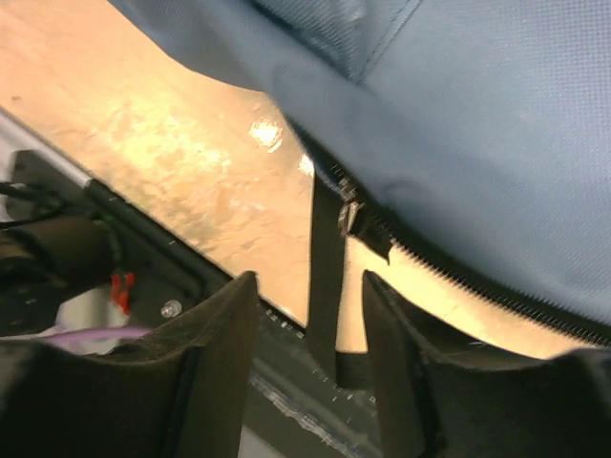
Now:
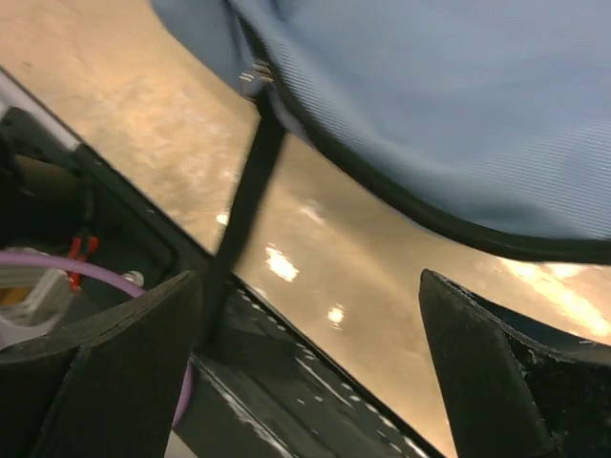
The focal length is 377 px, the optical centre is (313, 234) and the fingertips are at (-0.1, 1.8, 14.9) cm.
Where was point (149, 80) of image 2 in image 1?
[137, 107]
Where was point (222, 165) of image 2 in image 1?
[229, 194]
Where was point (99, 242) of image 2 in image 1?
[135, 278]
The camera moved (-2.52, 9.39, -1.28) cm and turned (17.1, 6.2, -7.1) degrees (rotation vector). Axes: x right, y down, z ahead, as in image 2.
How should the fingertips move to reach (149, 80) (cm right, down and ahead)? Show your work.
Same point in image 1: (137, 107)
Lens distortion: small
With the camera's turn undone = (137, 107) rotated by (-17.1, -6.2, 7.1) degrees = (108, 198)
Parallax in y = 198 - 80 = 118 px
Pixels from centre = 198 - 234 = -36 px
Depth = (focal length * move down - pixels from centre * move ahead) / parallax = (377 * 9.39 - (-36) * (-1.28)) / 118 = (3540.03 - 46.08) / 118 = 3493.95 / 118 = 29.6 cm
Right of the camera ≈ -13.0 cm
Down from the camera ≈ -12.3 cm
From the fingertips = (right, down, depth) - fingertips = (-13.0, -12.3, 29.6) - (-0.1, 1.8, 14.9) = (-12.9, -14.1, 14.7) cm
Between the fingers? no
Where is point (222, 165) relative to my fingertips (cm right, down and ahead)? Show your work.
Same point in image 1: (229, 194)
Lens distortion: small
With the camera's turn undone = (229, 194) rotated by (-17.1, -6.2, 7.1) degrees = (183, 295)
Parallax in y = 295 - 165 = 130 px
Pixels from centre = 295 - 234 = 61 px
Depth = (focal length * move down - pixels from centre * move ahead) / parallax = (377 * 9.39 - 61 * (-1.28)) / 130 = (3540.03 - (-78.08)) / 130 = 3618.11 / 130 = 27.8 cm
Right of the camera = (x - centre x) * depth / focal length = (222 - 313) * 27.8 / 377 = -6.7 cm
Down from the camera = (y - centre y) * depth / focal length = (165 - 234) * 27.8 / 377 = -5.1 cm
From the fingertips = (right, down, depth) - fingertips = (-6.7, -5.1, 27.8) - (-0.1, 1.8, 14.9) = (-6.6, -6.9, 12.9) cm
Between the fingers? no
